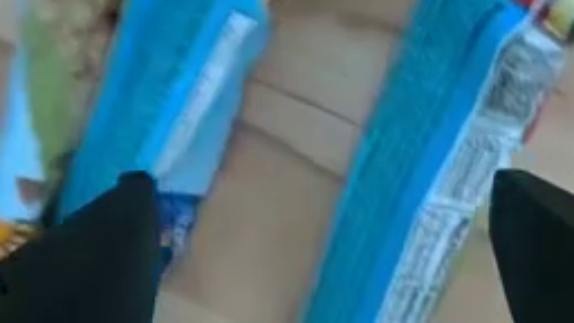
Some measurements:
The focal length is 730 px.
Along the viewing direction, how far away is the surface at column 283, row 259? Tell me briefly.

Maybe 0.196 m.

What distance is the surface at column 178, row 256 from the camera at? Tell me briefly.

Roughly 0.198 m.

How far is the surface at column 364, row 232 from me, looking through this camera? Tell me briefly.

Depth: 0.163 m.

So how far away from us is the surface at column 292, row 21 in this picture? Tell me briefly.

Estimated at 0.169 m.

Estimate, in the real 3D scene, the distance from the surface at column 364, row 232 to the surface at column 43, row 308. Tell me briefly.

Around 0.104 m, point to point.

Am I right that the surface at column 43, row 308 is closer to the camera than the surface at column 102, row 182, or not?

yes

